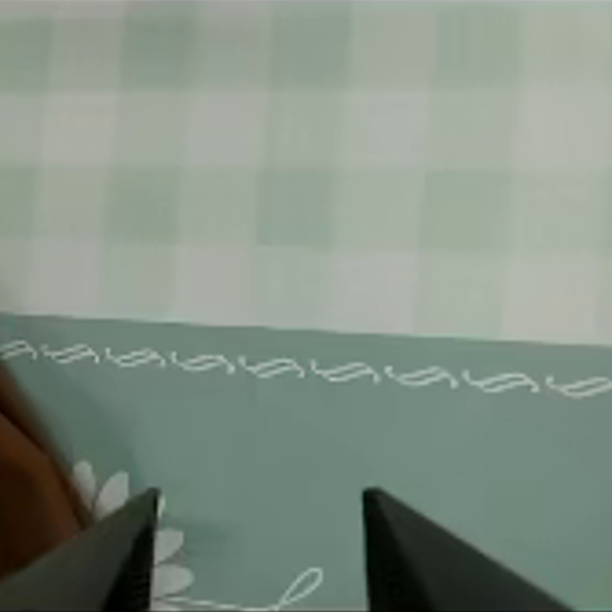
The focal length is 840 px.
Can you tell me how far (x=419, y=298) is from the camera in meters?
0.40

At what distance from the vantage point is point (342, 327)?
0.41 metres

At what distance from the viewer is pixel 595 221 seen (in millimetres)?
392

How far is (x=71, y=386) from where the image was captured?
16.87 inches

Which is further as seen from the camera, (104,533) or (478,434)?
(478,434)

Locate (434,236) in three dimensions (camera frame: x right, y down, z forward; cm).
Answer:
(6.1, -3.3, 40.5)

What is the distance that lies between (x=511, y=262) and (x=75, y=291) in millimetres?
220

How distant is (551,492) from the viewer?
0.38 meters

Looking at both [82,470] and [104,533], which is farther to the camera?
[82,470]

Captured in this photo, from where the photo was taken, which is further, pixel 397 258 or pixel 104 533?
pixel 397 258

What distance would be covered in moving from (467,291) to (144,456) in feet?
0.58

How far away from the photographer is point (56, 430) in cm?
42.6

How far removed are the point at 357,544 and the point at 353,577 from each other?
0.050 ft

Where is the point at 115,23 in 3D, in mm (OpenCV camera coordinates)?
(-102, -151, 454)

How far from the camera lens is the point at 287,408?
40.5cm

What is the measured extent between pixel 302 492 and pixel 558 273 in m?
0.16

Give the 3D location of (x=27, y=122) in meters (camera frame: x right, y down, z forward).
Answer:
(-0.152, -0.100, 0.456)

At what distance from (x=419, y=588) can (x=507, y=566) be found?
0.24m

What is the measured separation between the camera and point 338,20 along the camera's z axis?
430mm

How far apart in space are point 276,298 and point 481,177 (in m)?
0.11

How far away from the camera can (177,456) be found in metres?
0.41
